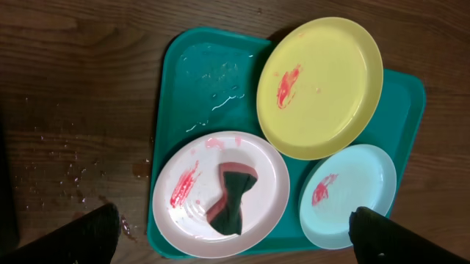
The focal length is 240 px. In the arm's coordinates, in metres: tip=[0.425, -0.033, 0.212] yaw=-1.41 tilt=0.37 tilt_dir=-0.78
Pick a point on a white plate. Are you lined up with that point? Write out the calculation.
White plate: at (221, 147)
Going straight down, the gripper lands at: (183, 120)
Gap right in the picture ≈ 0.048 m
Gap up in the picture ≈ -0.040 m
Picture right, in the arm's axes = (cos(yaw), sin(yaw)) = (cos(-1.41), sin(-1.41)) = (0.160, -0.987)
Picture up, in the arm's axes = (-sin(yaw), cos(yaw)) = (0.987, 0.160)
Move = gap right × picture right + gap up × picture up = 0.048 × (0.160, -0.987) + (-0.040) × (0.987, 0.160) = (-0.032, -0.054) m
Goal = tip + move = (0.425, -0.033) + (-0.032, -0.054) = (0.393, -0.087) m
Distance to move = √((-0.032)² + (-0.054)²) = 0.063 m
Lined up (within 0.02 m)? 0.063 ≥ 0.02, so no
